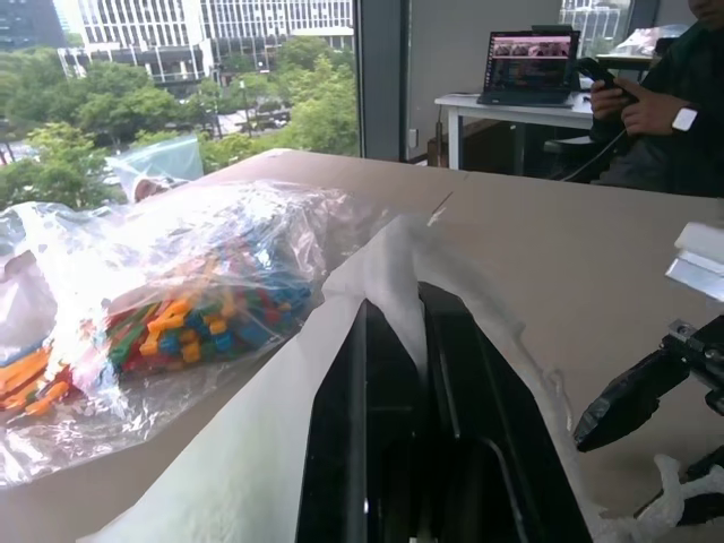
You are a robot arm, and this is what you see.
<question>What distance is there between point (673, 487) and point (192, 361)?
(1) 25.9 cm
(2) 53.2 cm</question>
<answer>(1)</answer>
<question>Between point (505, 79) and point (673, 487), which is at greater depth?
(1) point (673, 487)
(2) point (505, 79)</question>
<answer>(2)</answer>
<question>Range to point (442, 195)?
(1) 21.1 cm
(2) 58.3 cm
(3) 35.0 cm</question>
<answer>(2)</answer>
